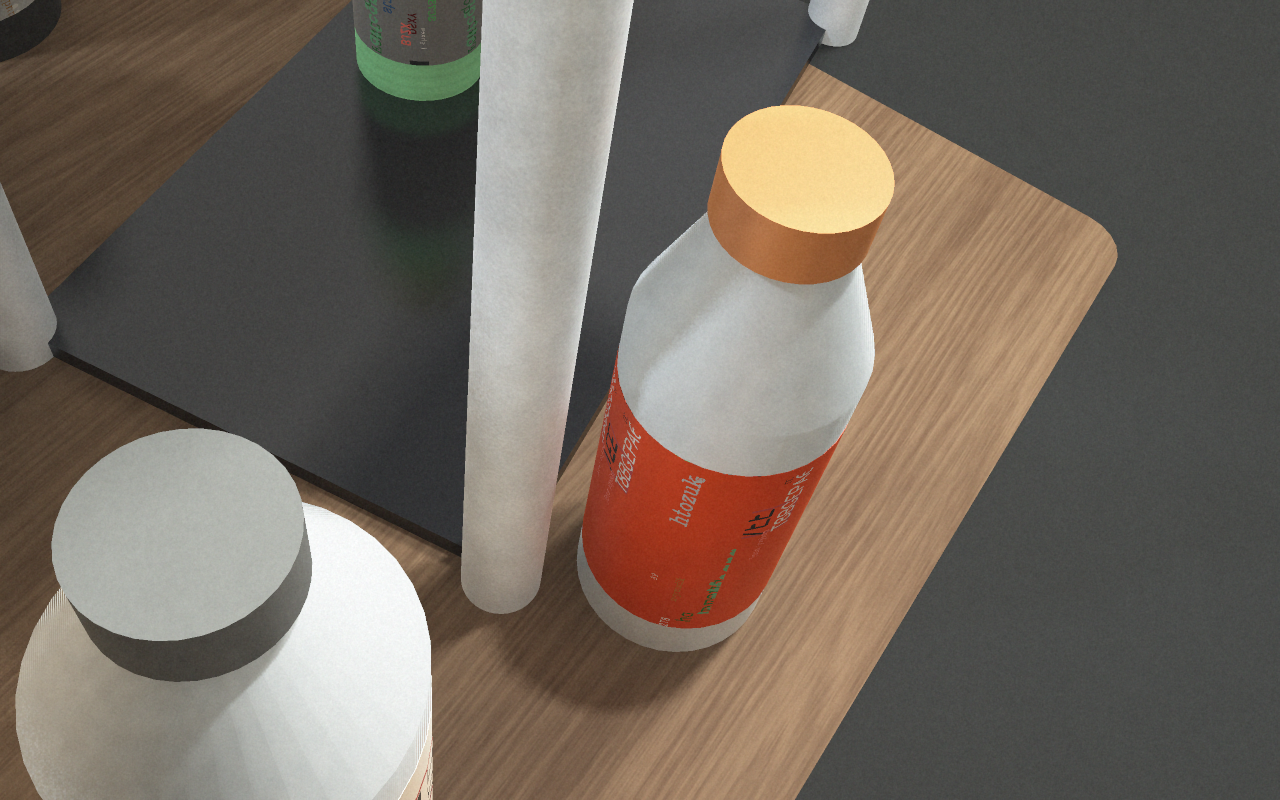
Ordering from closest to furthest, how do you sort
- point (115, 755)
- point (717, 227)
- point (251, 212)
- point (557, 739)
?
point (115, 755) < point (717, 227) < point (557, 739) < point (251, 212)

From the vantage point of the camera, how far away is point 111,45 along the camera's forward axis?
1.344ft

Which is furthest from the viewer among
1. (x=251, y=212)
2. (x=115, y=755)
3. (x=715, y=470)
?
(x=251, y=212)

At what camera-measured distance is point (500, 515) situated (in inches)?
10.70

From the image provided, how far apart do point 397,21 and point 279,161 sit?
0.057 meters

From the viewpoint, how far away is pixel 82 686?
0.166 metres

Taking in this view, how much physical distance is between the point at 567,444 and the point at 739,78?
168 millimetres

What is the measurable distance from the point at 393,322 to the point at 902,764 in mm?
184

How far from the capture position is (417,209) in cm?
37.9

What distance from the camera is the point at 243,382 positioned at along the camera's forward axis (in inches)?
13.20

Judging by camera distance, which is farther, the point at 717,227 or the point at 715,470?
the point at 715,470

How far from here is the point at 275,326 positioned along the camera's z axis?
347 mm

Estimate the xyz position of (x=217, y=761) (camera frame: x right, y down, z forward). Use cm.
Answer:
(-5.7, 4.9, 16.6)

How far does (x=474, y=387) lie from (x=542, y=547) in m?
0.068

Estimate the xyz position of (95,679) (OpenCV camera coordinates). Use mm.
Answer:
(-73, 37, 164)

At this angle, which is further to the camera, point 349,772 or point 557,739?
point 557,739

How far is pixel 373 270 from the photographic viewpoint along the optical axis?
363mm

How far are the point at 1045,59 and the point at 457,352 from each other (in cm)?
27.1

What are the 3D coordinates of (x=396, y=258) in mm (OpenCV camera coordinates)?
(-73, -42, 367)

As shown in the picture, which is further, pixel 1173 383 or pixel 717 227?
pixel 1173 383

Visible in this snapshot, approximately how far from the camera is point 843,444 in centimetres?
35.9

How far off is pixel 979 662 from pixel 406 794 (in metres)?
0.179

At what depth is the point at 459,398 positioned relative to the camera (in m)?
0.342
